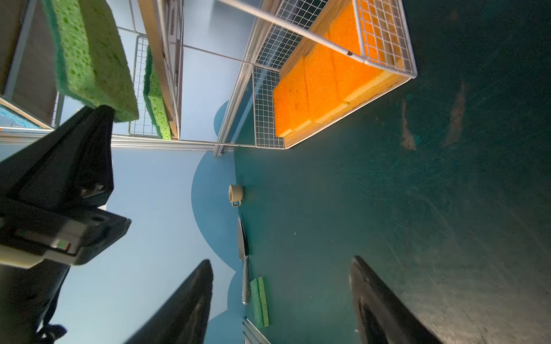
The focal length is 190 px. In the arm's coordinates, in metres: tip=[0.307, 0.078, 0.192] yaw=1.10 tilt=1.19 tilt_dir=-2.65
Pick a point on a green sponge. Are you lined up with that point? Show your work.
Green sponge: pixel (92, 73)
Going straight down, the gripper lands at: (460, 232)
Offset right in the image ≈ -0.084 m
Offset up in the image ≈ 0.111 m
Image right, in the arm's axes = (cos(yaw), sin(yaw)) = (cos(1.10), sin(1.10)) = (0.454, 0.891)
Image up, in the arm's axes = (-sin(yaw), cos(yaw)) = (-0.891, 0.454)
Move = offset right × image right + offset up × image up = -0.084 × (0.454, 0.891) + 0.111 × (-0.891, 0.454) = (-0.137, -0.024) m
Goal = tip + move = (0.307, 0.078) + (-0.137, -0.024) = (0.170, 0.054) m
Length of the move = √((-0.137)² + (-0.024)²) = 0.139 m
Lined up (within 0.02 m)? 0.139 ≥ 0.02, so no
